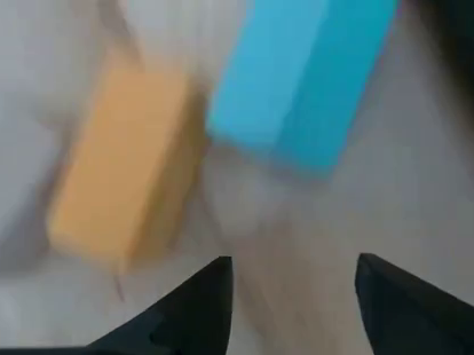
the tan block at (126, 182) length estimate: 60 mm
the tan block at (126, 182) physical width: 38 mm
